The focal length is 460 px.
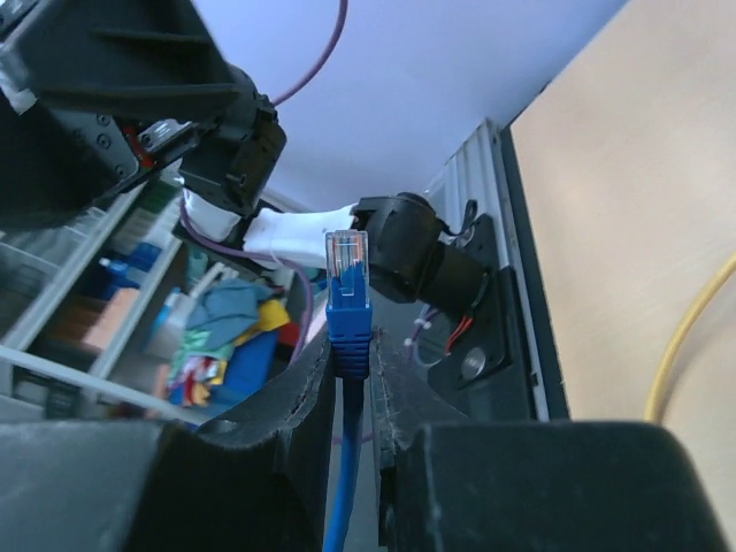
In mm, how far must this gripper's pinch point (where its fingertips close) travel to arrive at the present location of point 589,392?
214

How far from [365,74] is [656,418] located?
0.523 m

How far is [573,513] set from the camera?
0.099ft

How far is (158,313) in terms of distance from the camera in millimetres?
1873

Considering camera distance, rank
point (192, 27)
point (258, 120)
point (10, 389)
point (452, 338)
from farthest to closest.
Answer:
point (10, 389), point (452, 338), point (258, 120), point (192, 27)

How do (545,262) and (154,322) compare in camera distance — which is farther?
(154,322)

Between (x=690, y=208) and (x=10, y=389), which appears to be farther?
(x=10, y=389)

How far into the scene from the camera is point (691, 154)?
30.3cm

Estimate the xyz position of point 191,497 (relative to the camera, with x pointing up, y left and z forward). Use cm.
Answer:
(-1.8, 1.5, 3.7)

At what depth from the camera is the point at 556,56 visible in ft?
1.804

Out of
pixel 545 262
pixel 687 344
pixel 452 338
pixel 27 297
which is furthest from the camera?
pixel 27 297

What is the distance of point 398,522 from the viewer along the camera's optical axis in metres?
0.058

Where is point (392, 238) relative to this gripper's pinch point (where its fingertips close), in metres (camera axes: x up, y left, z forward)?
(0.054, -0.024, 0.237)

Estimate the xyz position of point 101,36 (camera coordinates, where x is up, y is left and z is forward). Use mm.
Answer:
(70, 77, 129)

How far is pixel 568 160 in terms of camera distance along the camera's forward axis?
421 millimetres

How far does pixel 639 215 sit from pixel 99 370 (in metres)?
1.794

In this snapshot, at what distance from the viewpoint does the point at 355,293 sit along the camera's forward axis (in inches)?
5.11

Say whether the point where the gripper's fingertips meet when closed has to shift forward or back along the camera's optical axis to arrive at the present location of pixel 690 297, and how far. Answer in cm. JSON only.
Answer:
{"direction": "forward", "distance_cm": 11.3}

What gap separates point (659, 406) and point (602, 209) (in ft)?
0.541

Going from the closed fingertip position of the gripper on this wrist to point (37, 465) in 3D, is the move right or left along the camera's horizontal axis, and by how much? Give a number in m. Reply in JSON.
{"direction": "left", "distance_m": 0.019}

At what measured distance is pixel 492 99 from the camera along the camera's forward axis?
60.4 cm

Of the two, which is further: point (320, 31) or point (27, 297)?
point (27, 297)

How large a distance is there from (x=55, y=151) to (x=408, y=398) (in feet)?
0.650

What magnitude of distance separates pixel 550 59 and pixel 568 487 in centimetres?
63.0

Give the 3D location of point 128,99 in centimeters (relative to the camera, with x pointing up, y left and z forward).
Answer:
(5.5, 7.4, 13.7)

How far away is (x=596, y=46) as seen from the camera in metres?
0.463

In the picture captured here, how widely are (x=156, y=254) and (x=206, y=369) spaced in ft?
2.463
